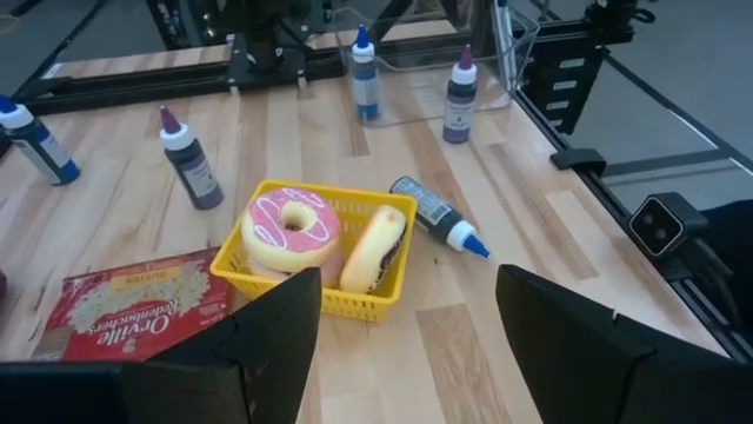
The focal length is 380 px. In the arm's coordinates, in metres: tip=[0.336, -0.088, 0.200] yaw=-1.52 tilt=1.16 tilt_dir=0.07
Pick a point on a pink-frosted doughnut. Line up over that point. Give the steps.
Pink-frosted doughnut: at (290, 230)
Spot straight below the gripper: below the picture
Offset right in the picture ≈ -0.097 m
Offset up in the picture ≈ 0.169 m
Picture right, in the arm's axes = (cos(yaw), sin(yaw)) = (cos(-1.52), sin(-1.52)) = (0.051, -0.999)
Picture up, in the arm's axes = (-sin(yaw), cos(yaw)) = (0.999, 0.051)
Move = offset right × picture right + offset up × picture up = -0.097 × (0.051, -0.999) + 0.169 × (0.999, 0.051) = (0.164, 0.106) m
Goal = tip + move = (0.336, -0.088) + (0.164, 0.106) = (0.500, 0.018) m
Distance to move = √(0.164² + 0.106²) = 0.195 m
Lined up before the move (within 0.02 m)? 0.195 ≥ 0.02, so no
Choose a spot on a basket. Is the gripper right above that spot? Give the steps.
Basket: at (362, 303)
Spot straight below the gripper: below the picture
Offset right in the picture ≈ -0.031 m
Offset up in the picture ≈ 0.099 m
Picture right, in the arm's axes = (cos(yaw), sin(yaw)) = (cos(-1.52), sin(-1.52)) = (0.051, -0.999)
Picture up, in the arm's axes = (-sin(yaw), cos(yaw)) = (0.999, 0.051)
Move = offset right × picture right + offset up × picture up = -0.031 × (0.051, -0.999) + 0.099 × (0.999, 0.051) = (0.097, 0.036) m
Goal = tip + move = (0.336, -0.088) + (0.097, 0.036) = (0.433, -0.052) m
Distance to move = √(0.097² + 0.036²) = 0.103 m
Lined up (within 0.02 m)? 0.103 ≥ 0.02, so no
